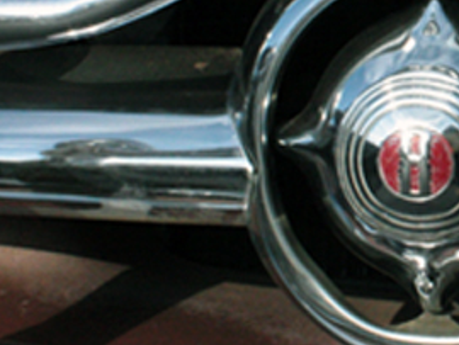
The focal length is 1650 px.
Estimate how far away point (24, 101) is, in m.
0.952
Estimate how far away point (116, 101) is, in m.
0.939
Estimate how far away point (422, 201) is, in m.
0.869
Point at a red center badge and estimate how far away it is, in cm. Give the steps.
Location: (415, 164)
Endpoints: (378, 158), (451, 169)
Size in the image = √((451 - 378)² + (169 - 158)²) = 74 px
Real size ≈ 3.9 cm
Distance from the camera = focal length × real size / size in the image = 1650 × 3.9 / 74 = 87.0 cm
